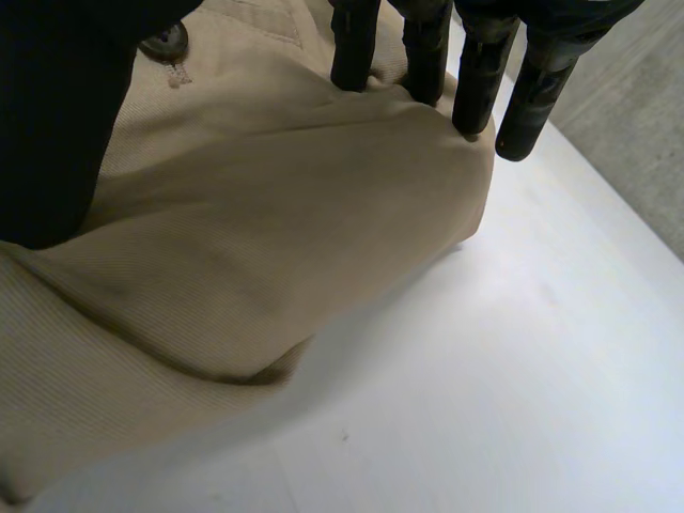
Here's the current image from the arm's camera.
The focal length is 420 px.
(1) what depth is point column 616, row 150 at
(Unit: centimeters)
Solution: 51.2cm.
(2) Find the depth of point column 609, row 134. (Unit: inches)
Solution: 20.3in.
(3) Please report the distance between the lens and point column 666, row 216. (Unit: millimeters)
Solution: 482mm.
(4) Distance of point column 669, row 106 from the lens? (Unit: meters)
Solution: 0.470m.
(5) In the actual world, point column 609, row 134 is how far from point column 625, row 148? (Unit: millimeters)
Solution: 26mm.
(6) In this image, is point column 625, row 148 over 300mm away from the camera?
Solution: Yes.
